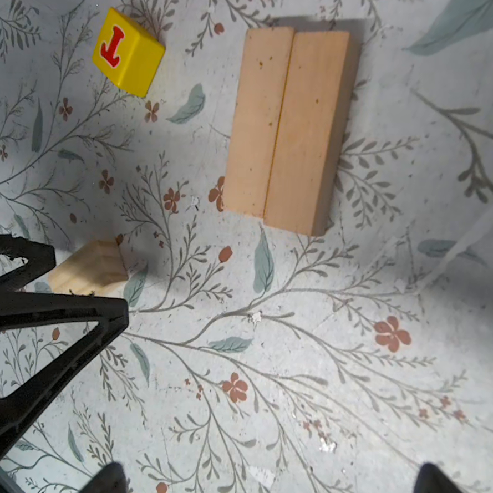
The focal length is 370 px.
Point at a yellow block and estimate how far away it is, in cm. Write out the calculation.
Pixel: (129, 52)
Opposite edges: (98, 40), (158, 67)
Size in pixels = √((158 − 98)² + (67 − 40)²) = 66 px
True size ≈ 3.4 cm
Depth = focal length × true size ÷ size in pixels = 370 × 3.4 ÷ 66 = 19.1 cm
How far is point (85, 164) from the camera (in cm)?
24.9
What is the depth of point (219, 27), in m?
0.19
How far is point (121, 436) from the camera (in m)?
0.25
